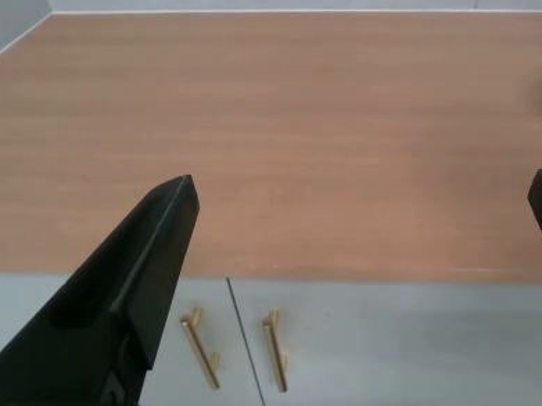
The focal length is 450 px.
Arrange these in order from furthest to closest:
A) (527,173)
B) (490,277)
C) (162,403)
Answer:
(162,403) → (527,173) → (490,277)

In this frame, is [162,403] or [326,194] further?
[162,403]

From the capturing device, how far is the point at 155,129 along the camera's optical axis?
1.877ft

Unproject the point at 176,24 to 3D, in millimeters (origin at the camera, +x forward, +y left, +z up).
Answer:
(822, 162, 316)

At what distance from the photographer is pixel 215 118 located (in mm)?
578

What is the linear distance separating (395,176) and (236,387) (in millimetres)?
353

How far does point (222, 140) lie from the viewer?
1.776 feet

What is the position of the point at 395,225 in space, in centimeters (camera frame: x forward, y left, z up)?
(41.4, -11.9, -2.1)

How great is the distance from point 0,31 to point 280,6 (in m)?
0.463

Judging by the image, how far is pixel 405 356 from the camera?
500 mm

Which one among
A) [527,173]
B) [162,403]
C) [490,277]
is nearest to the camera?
[490,277]

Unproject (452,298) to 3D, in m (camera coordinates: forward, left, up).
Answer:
(0.400, -0.170, -0.089)

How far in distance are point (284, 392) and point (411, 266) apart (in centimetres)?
32.5

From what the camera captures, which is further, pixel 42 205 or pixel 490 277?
pixel 42 205

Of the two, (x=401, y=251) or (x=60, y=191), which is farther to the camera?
(x=60, y=191)

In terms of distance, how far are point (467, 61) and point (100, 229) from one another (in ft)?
1.799

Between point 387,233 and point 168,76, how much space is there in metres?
0.421

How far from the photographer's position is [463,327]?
1.440ft

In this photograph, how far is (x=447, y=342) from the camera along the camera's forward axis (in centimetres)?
46.7

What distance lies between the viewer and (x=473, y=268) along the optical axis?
366mm

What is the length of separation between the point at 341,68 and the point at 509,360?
0.450 metres

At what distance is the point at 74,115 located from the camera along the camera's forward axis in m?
0.615

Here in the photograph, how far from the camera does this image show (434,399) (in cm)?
59.6
